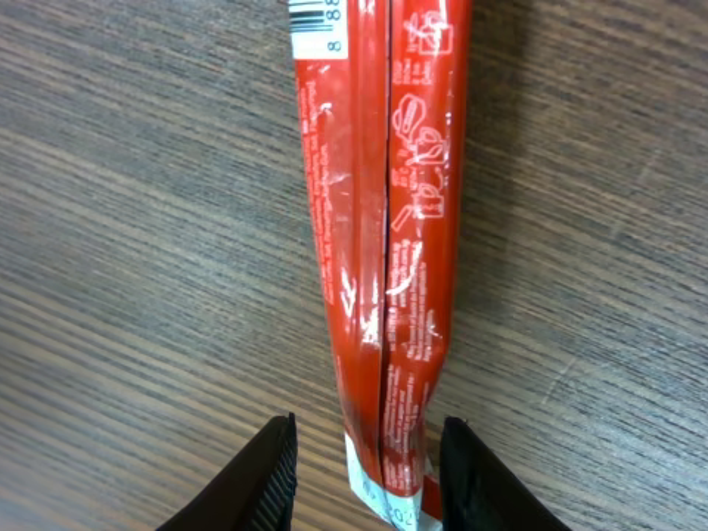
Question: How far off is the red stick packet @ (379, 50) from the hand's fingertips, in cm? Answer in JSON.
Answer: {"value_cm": 7.1}

